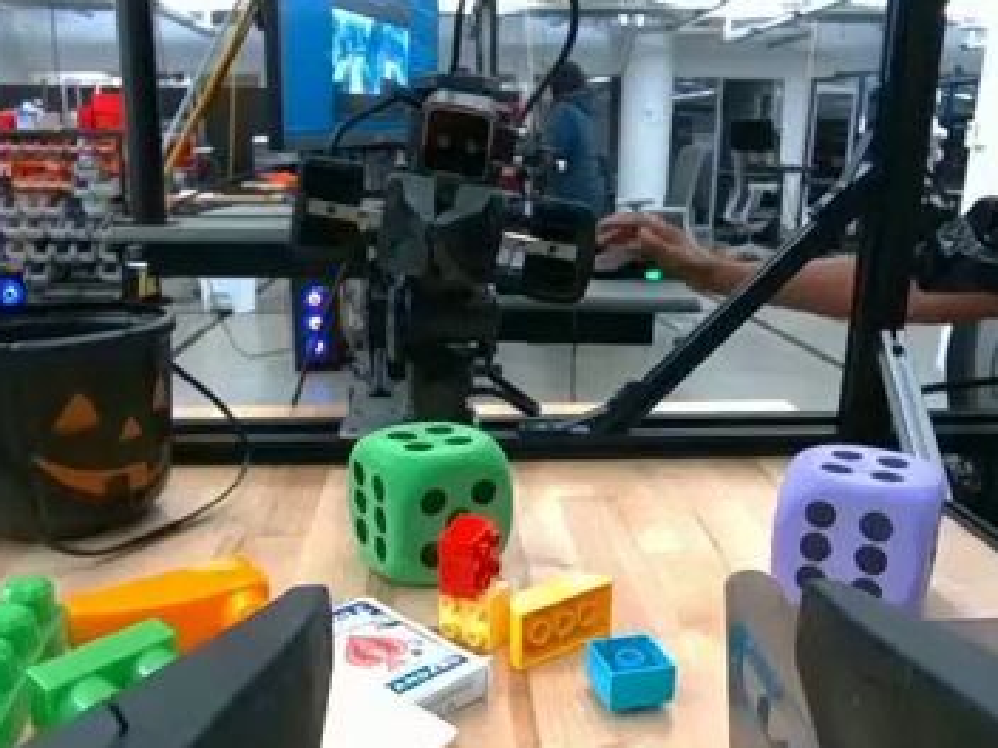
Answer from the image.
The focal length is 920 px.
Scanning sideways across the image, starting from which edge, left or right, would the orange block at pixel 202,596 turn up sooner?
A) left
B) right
A
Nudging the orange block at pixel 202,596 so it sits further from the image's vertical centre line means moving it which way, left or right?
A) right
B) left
B
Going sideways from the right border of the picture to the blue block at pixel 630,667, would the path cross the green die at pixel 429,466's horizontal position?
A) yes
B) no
B
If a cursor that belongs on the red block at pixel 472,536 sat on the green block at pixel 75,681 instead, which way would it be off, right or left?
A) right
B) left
B
